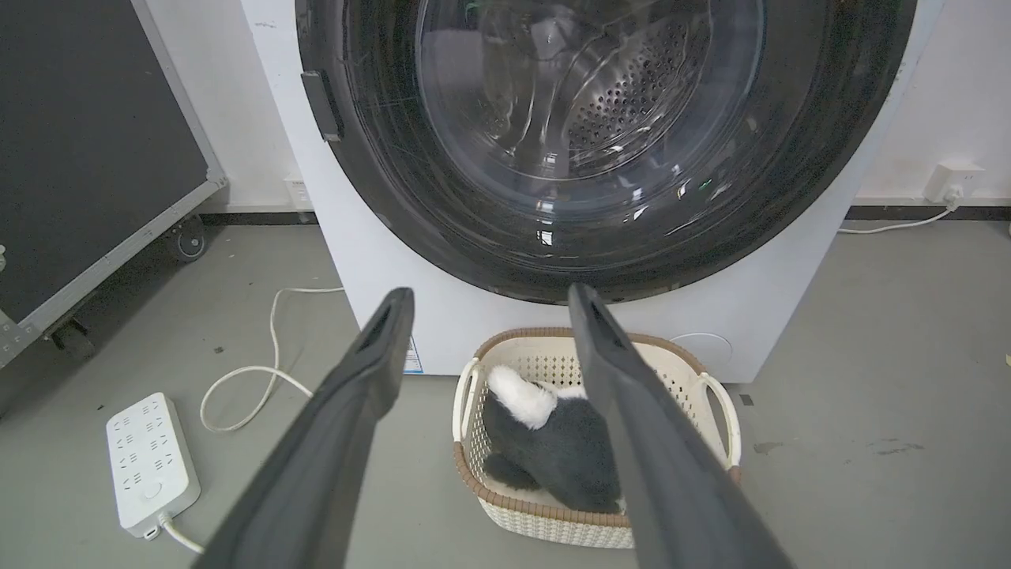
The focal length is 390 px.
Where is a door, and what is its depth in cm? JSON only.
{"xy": [378, 182], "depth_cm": 39.2}
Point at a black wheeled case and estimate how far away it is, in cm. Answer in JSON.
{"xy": [79, 141], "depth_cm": 69.1}
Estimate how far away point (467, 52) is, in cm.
36.9
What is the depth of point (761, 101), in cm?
33.2
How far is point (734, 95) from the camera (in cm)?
35.7
